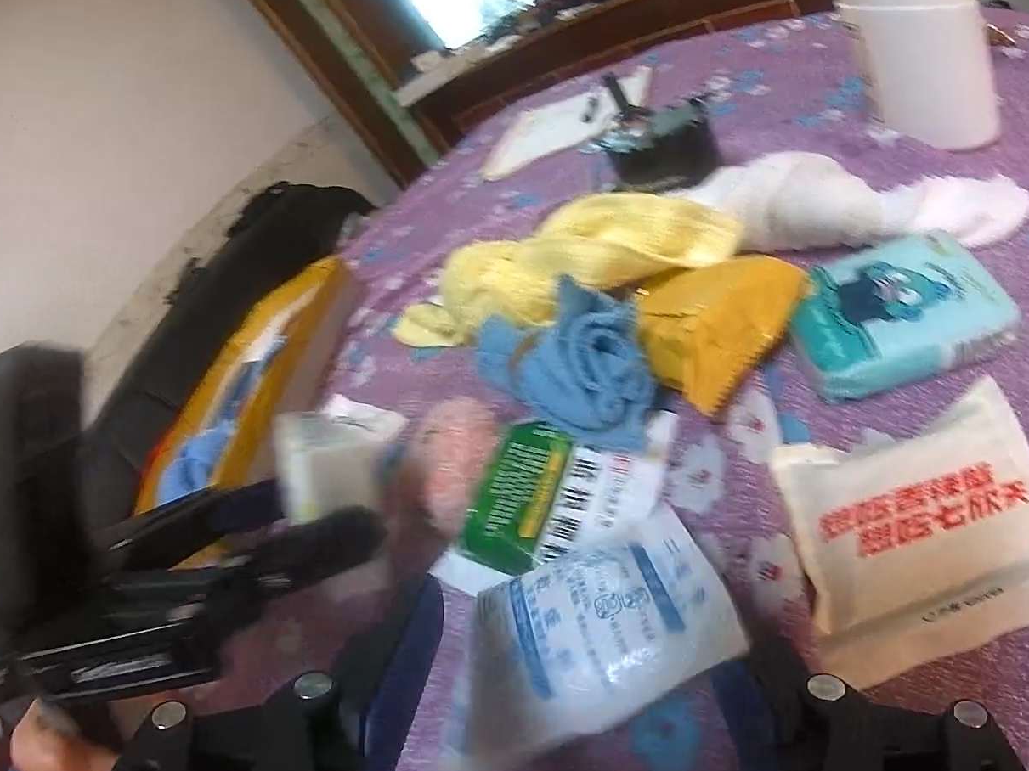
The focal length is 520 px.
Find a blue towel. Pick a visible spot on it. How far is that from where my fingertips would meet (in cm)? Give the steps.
Where the fingertips would meet: at (568, 589), depth ≈ 12.9 cm
Blue towel: at (580, 371), depth ≈ 16.4 cm
Forward = object depth - fingertip depth = 16.4 - 12.9 = 3.5 cm
Right of the fingertips ≈ 0.4 cm
Down from the fingertips ≈ -6.0 cm
Total distance = sqrt(forward^2 + right^2 + down^2) = sqrt(3.5^2 + 0.4^2 + (-6.0)^2) = 7.0 cm
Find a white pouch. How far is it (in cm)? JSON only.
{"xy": [935, 543], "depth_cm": 10.0}
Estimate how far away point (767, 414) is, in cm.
15.3
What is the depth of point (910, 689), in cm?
8.9
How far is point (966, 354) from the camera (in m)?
0.121
